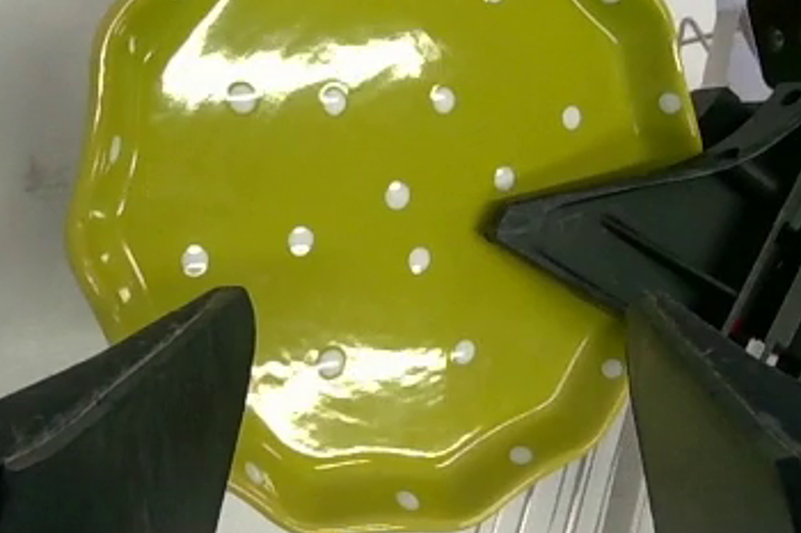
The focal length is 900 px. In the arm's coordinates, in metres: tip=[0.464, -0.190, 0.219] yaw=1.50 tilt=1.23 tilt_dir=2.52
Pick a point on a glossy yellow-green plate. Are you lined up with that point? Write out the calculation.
Glossy yellow-green plate: pixel (399, 37)
Spot straight below the gripper: (105, 290)
Gap right in the picture: about 0.069 m
Gap up in the picture: about 0.069 m
Picture right, in the arm's axes = (cos(yaw), sin(yaw)) = (cos(1.50), sin(1.50)) = (0.071, 0.997)
Picture up, in the arm's axes = (-sin(yaw), cos(yaw)) = (-0.997, 0.071)
Move = gap right * picture right + gap up * picture up = 0.069 * (0.071, 0.997) + 0.069 * (-0.997, 0.071) = (-0.064, 0.074) m
Goal = tip + move = (0.464, -0.190) + (-0.064, 0.074) = (0.400, -0.116) m
Distance to move = sqrt((-0.064)^2 + 0.074^2) = 0.098 m
Lined up (within 0.02 m)? 0.098 >= 0.02, so no
